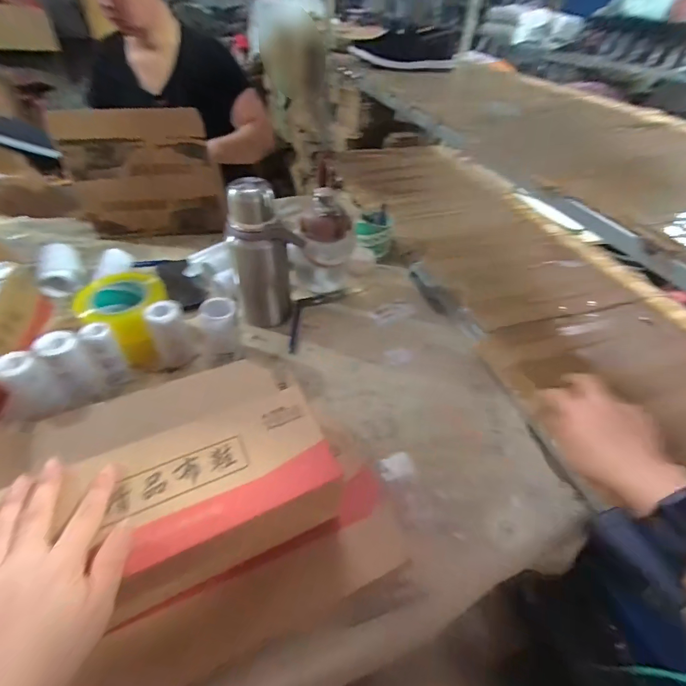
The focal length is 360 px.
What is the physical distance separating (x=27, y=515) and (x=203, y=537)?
12.8 cm

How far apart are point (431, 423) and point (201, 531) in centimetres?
36.6

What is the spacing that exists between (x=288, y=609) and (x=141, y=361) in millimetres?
406

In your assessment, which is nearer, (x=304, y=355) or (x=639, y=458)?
(x=639, y=458)

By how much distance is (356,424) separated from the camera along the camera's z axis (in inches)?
21.27

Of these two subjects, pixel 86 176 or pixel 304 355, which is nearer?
pixel 304 355

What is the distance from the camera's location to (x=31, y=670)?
0.681 ft

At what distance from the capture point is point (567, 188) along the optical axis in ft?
2.592

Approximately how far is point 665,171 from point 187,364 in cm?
91.6

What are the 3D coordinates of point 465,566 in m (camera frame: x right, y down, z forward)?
(0.148, 0.269, 0.433)

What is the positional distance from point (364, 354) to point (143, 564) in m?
0.435

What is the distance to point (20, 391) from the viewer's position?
493mm

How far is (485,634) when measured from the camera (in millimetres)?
625

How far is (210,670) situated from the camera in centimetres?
34.2

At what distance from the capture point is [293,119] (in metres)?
2.211

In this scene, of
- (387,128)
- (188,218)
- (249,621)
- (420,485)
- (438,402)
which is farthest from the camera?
(387,128)

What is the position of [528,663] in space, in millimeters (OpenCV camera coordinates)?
(300, 519, 583)

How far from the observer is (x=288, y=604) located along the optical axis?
376mm

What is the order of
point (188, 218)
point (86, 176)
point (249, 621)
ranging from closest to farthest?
point (249, 621) → point (86, 176) → point (188, 218)

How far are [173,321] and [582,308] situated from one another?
2.698ft

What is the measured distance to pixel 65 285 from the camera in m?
0.696

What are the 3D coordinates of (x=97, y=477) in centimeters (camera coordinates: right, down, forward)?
(-20.3, 11.1, 29.7)

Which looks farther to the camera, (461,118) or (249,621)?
(461,118)
